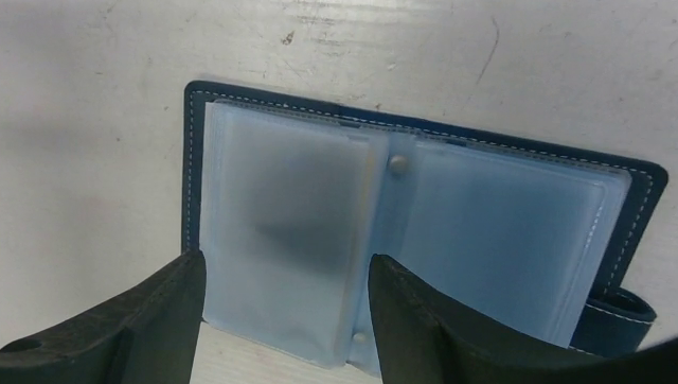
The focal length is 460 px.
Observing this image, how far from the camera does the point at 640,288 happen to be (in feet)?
0.53

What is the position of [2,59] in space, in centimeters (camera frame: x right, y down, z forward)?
(-14.2, -5.6, 18.0)

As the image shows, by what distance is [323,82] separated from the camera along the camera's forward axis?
0.526ft

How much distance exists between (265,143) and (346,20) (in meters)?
0.05

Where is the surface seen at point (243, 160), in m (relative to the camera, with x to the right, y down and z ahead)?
(-0.035, -0.011, 0.164)

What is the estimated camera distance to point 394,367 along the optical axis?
112mm

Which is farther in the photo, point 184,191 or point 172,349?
point 184,191

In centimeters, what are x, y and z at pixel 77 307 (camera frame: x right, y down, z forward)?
(-13.1, 5.8, 21.6)

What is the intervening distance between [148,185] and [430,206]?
0.11 meters

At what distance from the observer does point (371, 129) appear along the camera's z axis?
0.15 meters

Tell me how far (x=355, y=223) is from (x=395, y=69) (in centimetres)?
5.3

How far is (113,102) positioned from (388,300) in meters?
0.13

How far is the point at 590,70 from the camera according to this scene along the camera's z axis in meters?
0.14

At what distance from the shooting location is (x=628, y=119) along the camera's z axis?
5.81 inches

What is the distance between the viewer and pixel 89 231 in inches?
7.87

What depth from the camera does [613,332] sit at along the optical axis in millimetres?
154

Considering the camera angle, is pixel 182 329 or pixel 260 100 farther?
pixel 260 100

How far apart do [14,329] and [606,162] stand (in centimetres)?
28.4

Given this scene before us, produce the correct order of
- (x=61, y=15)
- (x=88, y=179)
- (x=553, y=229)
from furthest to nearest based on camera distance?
(x=88, y=179) > (x=61, y=15) > (x=553, y=229)

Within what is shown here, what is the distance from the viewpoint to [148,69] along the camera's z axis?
0.17 m

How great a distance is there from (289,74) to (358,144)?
3.7cm

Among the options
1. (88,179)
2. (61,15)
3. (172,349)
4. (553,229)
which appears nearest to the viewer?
(172,349)

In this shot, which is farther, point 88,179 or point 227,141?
point 88,179
